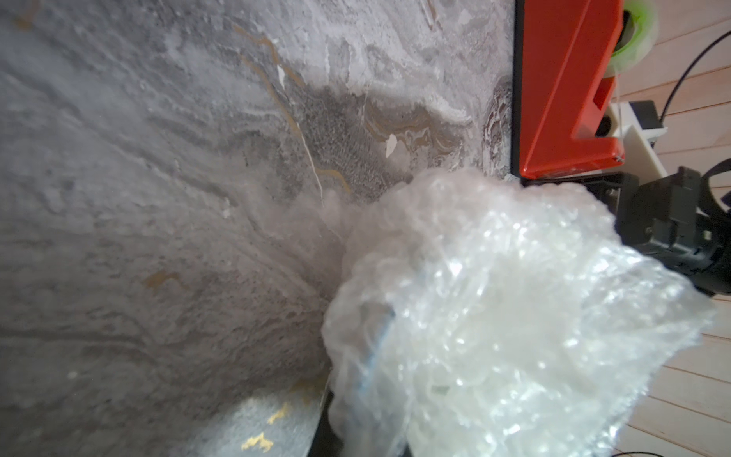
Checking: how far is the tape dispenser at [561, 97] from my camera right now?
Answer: 21.8 cm.
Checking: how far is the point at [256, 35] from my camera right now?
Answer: 9.7 cm.
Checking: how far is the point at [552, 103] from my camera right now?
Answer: 22.2 cm.
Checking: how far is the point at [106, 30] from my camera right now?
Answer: 7.2 cm.
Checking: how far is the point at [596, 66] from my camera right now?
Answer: 20.8 cm.
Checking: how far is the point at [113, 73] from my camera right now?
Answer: 7.3 cm.
